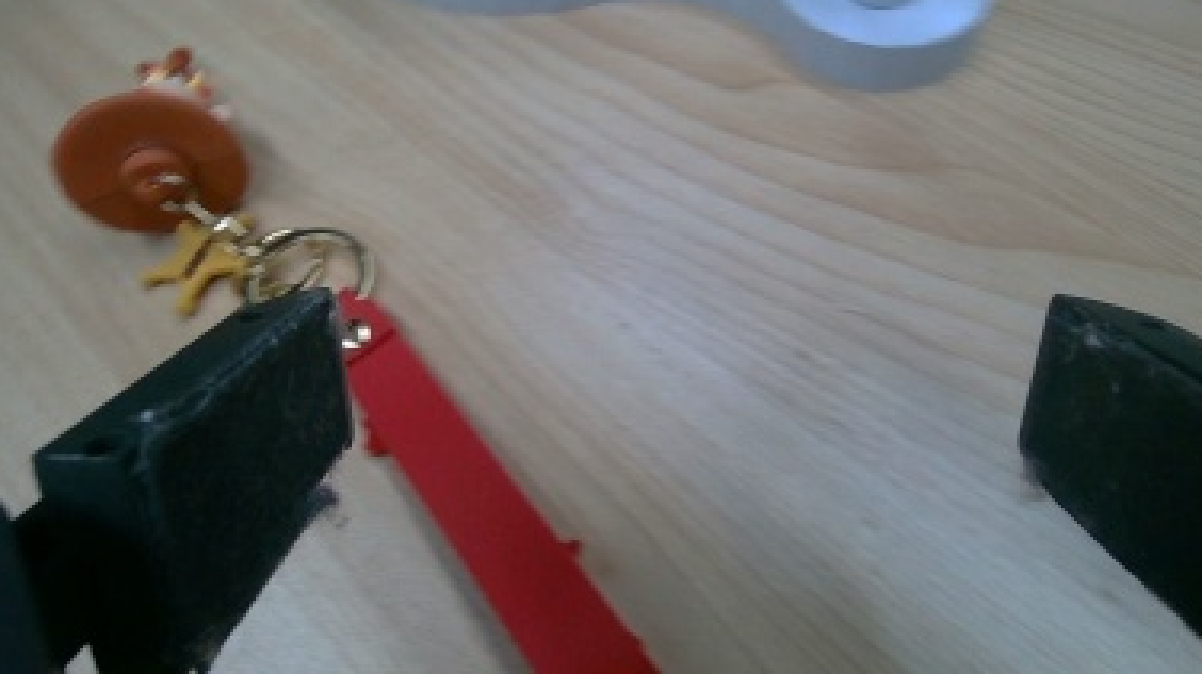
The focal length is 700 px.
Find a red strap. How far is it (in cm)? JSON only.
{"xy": [570, 634], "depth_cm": 11.8}
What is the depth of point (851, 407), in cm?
14.5
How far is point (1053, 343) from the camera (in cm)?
8.4
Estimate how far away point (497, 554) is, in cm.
12.6
